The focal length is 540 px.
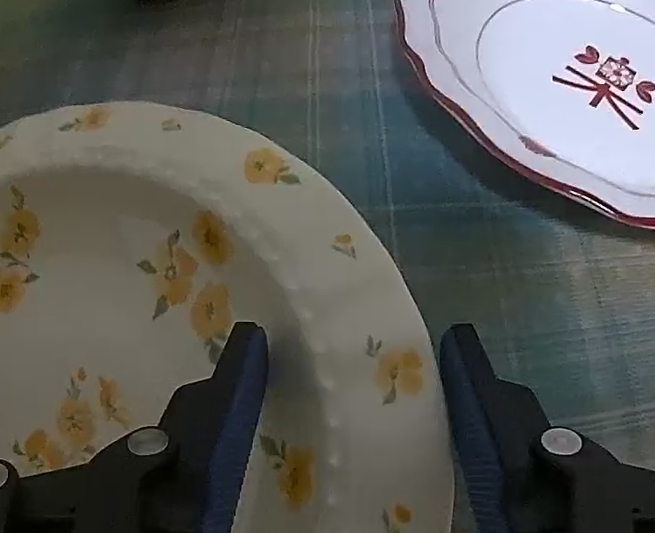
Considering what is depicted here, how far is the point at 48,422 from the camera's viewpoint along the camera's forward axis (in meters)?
0.136

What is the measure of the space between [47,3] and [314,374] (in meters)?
0.261

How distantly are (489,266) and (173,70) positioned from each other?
14.8cm

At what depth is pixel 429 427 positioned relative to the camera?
105 millimetres

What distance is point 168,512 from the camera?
0.227 ft

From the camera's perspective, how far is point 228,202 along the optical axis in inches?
5.42

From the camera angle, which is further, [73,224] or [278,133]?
[278,133]

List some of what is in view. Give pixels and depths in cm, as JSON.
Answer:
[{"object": "tablecloth", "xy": [618, 347], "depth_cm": 14.3}]

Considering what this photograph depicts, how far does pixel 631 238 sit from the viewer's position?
6.28 inches

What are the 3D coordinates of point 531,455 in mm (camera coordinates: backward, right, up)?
(-72, 29, -29)

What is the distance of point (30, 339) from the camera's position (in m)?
0.146

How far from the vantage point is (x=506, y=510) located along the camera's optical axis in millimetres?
66

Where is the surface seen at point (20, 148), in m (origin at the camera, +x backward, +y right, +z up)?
(-0.152, -0.100, 0.035)

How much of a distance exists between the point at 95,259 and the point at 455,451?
0.377 feet

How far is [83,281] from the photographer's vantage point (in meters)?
0.152

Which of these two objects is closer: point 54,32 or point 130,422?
point 130,422

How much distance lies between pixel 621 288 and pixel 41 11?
0.303m

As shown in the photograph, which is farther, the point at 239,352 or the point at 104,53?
the point at 104,53
